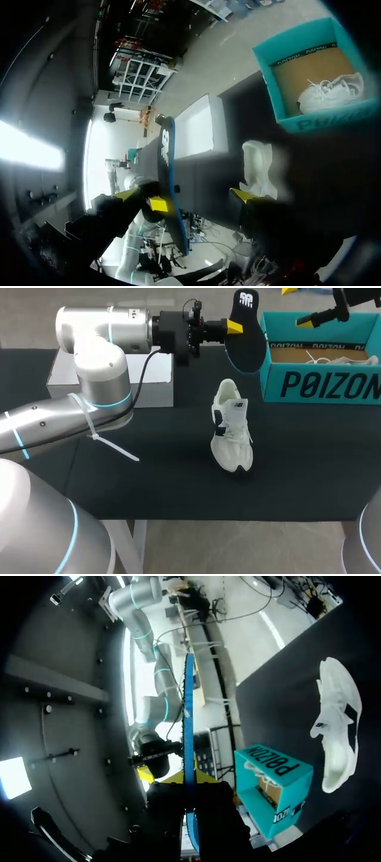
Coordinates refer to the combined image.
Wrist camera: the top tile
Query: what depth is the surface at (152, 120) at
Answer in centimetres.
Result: 461.2
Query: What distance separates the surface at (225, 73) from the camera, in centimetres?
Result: 161.6
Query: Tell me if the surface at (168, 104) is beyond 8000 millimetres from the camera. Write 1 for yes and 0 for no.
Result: 0
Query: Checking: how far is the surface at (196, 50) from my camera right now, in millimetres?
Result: 2406
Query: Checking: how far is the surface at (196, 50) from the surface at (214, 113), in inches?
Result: 109.2
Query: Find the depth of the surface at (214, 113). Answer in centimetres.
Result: 56.9
